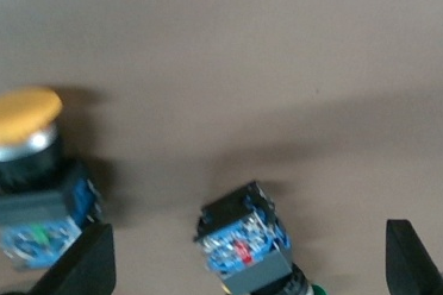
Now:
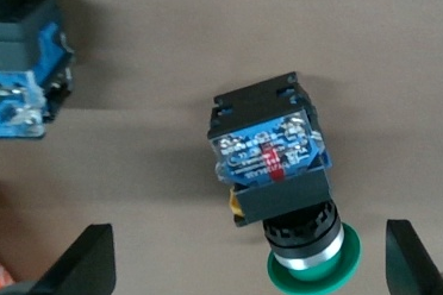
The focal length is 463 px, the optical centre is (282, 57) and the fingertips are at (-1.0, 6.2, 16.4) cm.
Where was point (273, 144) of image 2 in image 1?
[239, 240]
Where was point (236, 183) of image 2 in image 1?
[221, 271]
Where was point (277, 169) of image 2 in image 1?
[246, 257]
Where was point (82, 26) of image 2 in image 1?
[102, 175]
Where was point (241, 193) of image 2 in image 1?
[225, 278]
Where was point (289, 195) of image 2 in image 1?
[261, 274]
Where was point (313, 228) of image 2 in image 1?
out of view
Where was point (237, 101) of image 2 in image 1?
[214, 210]
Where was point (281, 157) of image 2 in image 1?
[247, 248]
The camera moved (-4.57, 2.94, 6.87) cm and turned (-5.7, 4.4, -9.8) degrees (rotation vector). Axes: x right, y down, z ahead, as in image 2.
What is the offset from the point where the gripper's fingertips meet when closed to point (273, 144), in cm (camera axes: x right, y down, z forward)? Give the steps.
In image 1: (239, 240)
Lens distortion: small
Without the rotation = (239, 240) rotated by (5.7, -4.4, 9.8) degrees = (179, 178)
Disparity in x = 179 - 273 = -94 px
Pixels from centre = 179 - 282 = -103 px
Depth = (focal length * move right - pixels from centre * move ahead) / disparity = (463 * (-4.57) - (-103) * 6.87) / (-94) = (-2115.91 - (-707.61)) / (-94) = -1408.3 / (-94) = 15.0 cm
Right of the camera = (x - centre x) * depth / focal length = (273 - 282) * 15.0 / 463 = -0.3 cm
Down from the camera = (y - centre y) * depth / focal length = (144 - 57) * 15.0 / 463 = 2.8 cm
From the fingertips = (right, down, depth) - fingertips = (-0.3, 2.8, 15.0) - (-1.0, 6.2, 16.4) = (0.7, -3.4, -1.4) cm
Is that point where the fingertips would close? no
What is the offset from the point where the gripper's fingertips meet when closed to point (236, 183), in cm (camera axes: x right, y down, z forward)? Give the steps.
In image 1: (221, 271)
Lens distortion: small
Without the rotation = (221, 271) rotated by (5.7, -4.4, 9.8) degrees = (157, 204)
Disparity in x = 157 - 236 = -79 px
Pixels from centre = 157 - 282 = -125 px
Depth = (focal length * move right - pixels from centre * move ahead) / disparity = (463 * (-4.57) - (-125) * 6.87) / (-79) = (-2115.91 - (-858.75)) / (-79) = -1257.16 / (-79) = 15.9 cm
Right of the camera = (x - centre x) * depth / focal length = (236 - 282) * 15.9 / 463 = -1.6 cm
Down from the camera = (y - centre y) * depth / focal length = (183 - 57) * 15.9 / 463 = 4.3 cm
From the fingertips = (right, down, depth) - fingertips = (-1.6, 4.3, 15.9) - (-1.0, 6.2, 16.4) = (-0.6, -1.9, -0.5) cm
Is that point where the fingertips would close? no
